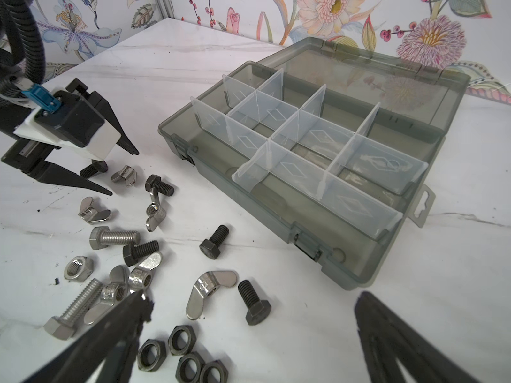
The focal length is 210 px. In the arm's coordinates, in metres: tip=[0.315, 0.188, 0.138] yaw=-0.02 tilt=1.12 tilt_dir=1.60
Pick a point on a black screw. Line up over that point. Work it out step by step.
Black screw: pixel (259, 307)
Going straight down, the gripper lands at: (260, 329)
Error right in the image ≈ 0.001 m
Error up in the image ≈ 0.014 m
Image right, in the arm's axes = (cos(yaw), sin(yaw)) = (cos(-0.02), sin(-0.02)) = (1.000, -0.020)
Image up, in the arm's axes = (-sin(yaw), cos(yaw)) = (0.020, 1.000)
Move = error right × image right + error up × image up = 0.001 × (1.000, -0.020) + 0.014 × (0.020, 1.000) = (0.001, 0.014) m
Target = tip + move = (0.315, 0.188) + (0.001, 0.014) = (0.316, 0.202) m
Distance to move = √(0.001² + 0.014²) = 0.014 m
Lined up to begin with (within 0.02 m)? 0.014 < 0.02, so yes
